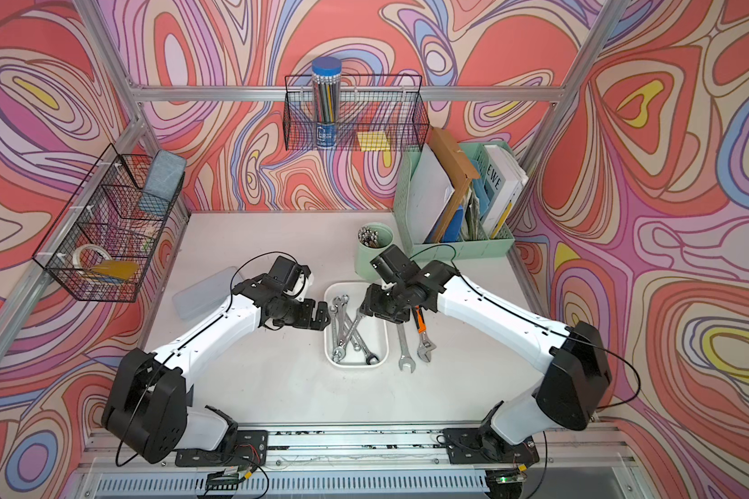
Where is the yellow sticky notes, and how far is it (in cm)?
(379, 139), 92.9 cm
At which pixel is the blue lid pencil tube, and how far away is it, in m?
(326, 112), 0.793 m
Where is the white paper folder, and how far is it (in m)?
(432, 184), 0.939 m
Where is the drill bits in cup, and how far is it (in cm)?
(369, 237), 93.0 cm
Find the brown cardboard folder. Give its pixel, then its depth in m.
(458, 168), 0.865 m
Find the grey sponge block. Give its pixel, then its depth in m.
(165, 180), 0.826 m
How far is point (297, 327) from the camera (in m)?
0.746
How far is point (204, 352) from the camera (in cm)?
47.1
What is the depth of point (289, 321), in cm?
72.7
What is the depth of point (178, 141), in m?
1.033
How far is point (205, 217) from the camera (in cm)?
123.9
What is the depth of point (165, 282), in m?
1.084
